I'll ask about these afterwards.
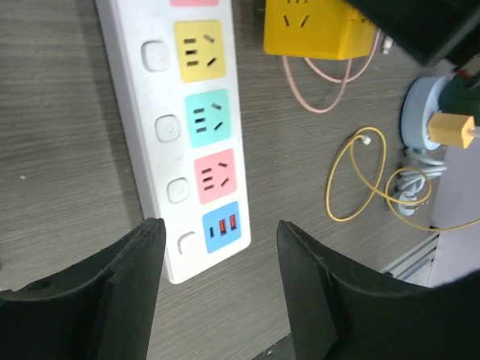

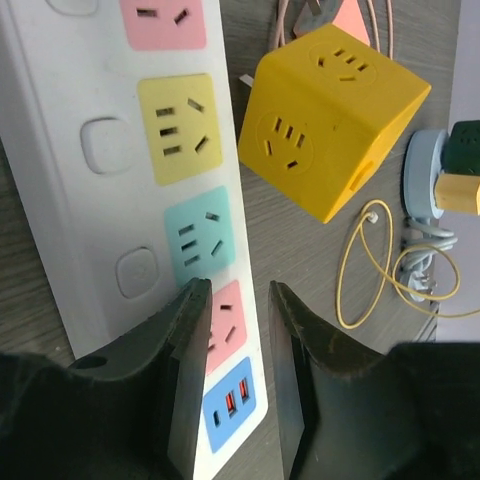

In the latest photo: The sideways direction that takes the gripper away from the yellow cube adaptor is left.
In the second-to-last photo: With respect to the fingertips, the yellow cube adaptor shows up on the right side of the frame.
